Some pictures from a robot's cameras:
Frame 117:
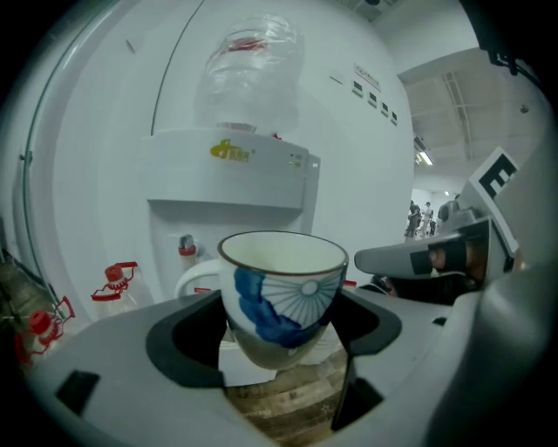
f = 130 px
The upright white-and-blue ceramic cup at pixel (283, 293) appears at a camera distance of 56 mm.
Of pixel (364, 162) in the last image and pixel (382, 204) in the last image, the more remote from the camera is pixel (382, 204) in the last image.
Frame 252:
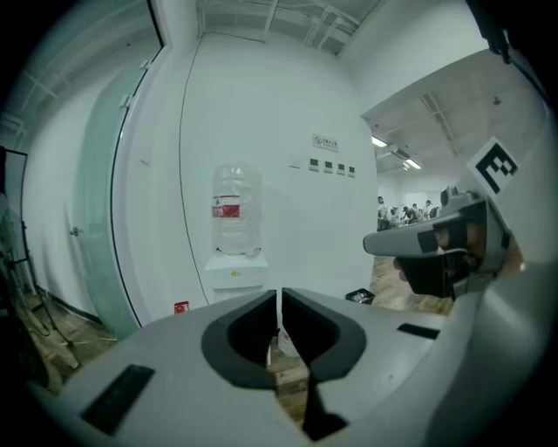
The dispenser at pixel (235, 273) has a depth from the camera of 559 mm.
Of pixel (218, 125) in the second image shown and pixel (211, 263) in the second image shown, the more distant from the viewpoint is pixel (218, 125) in the second image shown.
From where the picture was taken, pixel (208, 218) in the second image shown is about 753 mm away.
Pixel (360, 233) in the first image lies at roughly 685 mm from the camera.
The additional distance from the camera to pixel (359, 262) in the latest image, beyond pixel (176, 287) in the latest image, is 469 mm.
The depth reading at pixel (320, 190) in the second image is 980 mm.
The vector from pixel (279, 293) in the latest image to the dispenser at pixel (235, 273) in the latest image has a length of 531 mm.
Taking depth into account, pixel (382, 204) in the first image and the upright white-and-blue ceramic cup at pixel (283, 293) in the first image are 935 mm apart.
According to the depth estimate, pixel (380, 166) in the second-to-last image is 642 mm from the camera.
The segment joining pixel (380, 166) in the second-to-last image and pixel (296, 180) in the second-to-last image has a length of 784 mm.
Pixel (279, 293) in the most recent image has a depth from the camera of 942 mm.
